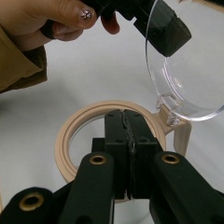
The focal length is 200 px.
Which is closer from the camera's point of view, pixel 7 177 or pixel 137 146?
pixel 137 146

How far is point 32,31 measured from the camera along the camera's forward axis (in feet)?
0.650

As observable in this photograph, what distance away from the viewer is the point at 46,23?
0.192m

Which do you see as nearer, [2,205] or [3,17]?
[3,17]

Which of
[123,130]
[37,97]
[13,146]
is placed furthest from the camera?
[37,97]

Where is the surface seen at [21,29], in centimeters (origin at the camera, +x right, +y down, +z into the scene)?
(-8.8, -7.9, 19.1)

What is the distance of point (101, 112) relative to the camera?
172mm

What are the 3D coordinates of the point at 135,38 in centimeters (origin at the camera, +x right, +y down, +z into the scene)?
(4.7, -14.5, 40.2)

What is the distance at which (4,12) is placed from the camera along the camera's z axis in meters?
0.181

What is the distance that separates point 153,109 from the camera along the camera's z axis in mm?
281

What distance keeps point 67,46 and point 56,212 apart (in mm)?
395

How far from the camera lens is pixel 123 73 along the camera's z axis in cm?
33.7

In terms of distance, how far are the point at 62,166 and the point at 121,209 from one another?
94 millimetres

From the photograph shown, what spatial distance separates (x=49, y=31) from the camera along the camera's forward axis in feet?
0.648

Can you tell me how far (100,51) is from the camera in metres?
0.385

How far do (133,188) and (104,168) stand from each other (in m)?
0.019

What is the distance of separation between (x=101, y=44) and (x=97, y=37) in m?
0.029

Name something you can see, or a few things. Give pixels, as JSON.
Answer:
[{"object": "beige ring", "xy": [80, 121]}]
